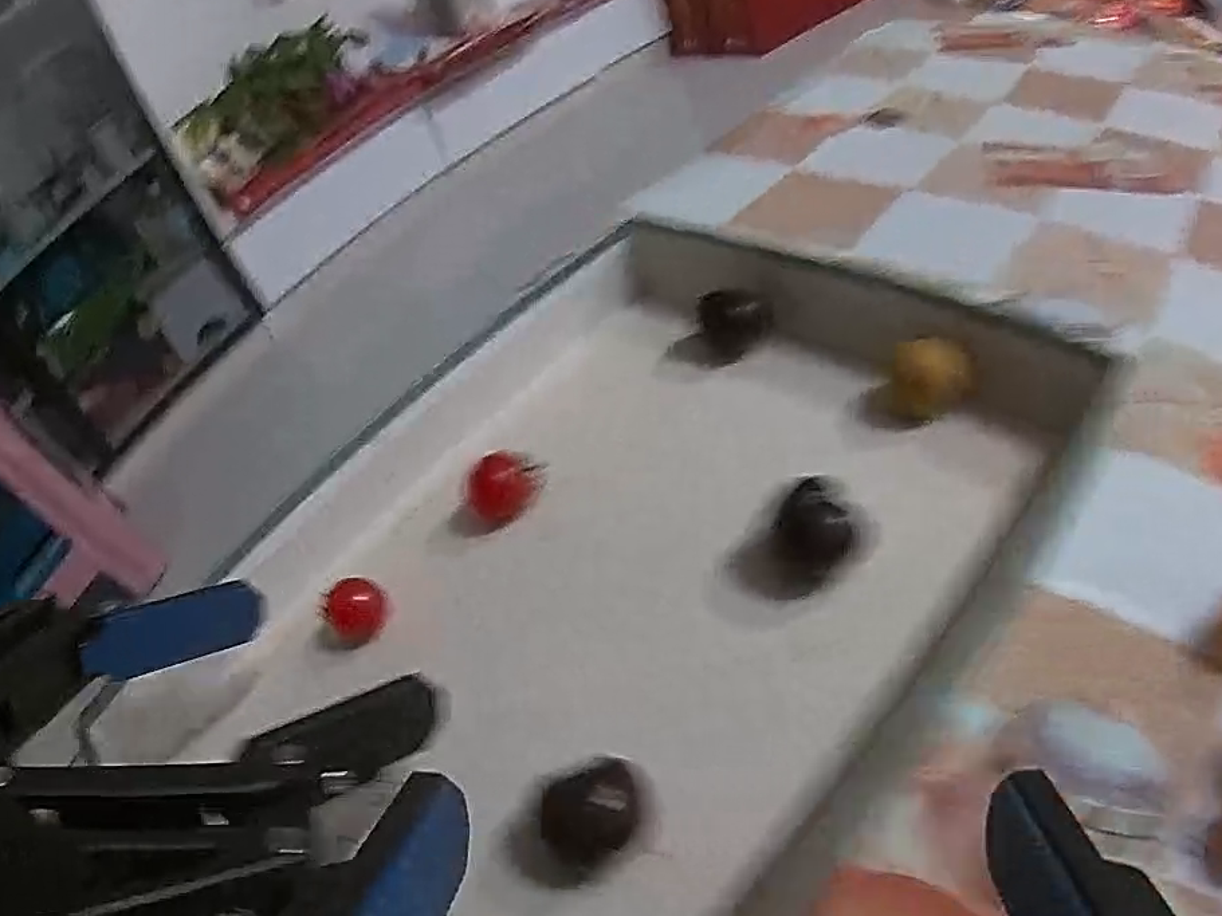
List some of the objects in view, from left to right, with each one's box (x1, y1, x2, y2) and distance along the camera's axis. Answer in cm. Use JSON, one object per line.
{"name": "red cherry tomato", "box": [319, 577, 390, 646], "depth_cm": 23.8}
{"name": "red cherry tomato", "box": [465, 451, 542, 527], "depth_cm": 25.4}
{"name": "dark purple round fruit", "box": [538, 756, 647, 870], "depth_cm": 17.5}
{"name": "dark purple round fruit", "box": [696, 288, 773, 362], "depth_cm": 28.6}
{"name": "dark purple round fruit", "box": [771, 476, 861, 581], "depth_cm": 21.5}

